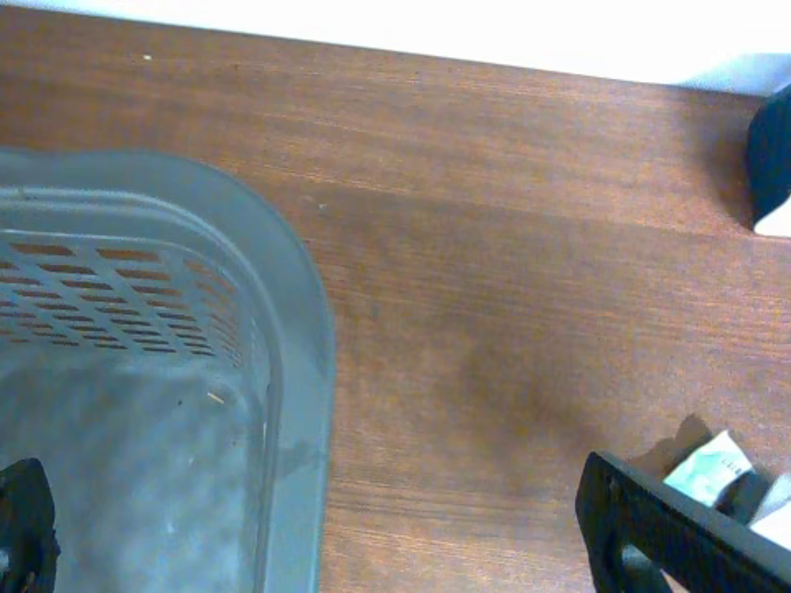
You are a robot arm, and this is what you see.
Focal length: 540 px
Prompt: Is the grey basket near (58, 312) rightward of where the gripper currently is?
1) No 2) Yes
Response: 1) No

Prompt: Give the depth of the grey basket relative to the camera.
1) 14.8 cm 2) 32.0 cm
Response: 2) 32.0 cm

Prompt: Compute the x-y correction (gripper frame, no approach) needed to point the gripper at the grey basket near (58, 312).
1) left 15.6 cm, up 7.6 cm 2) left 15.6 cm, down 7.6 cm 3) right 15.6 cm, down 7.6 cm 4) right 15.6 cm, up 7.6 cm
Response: 2) left 15.6 cm, down 7.6 cm

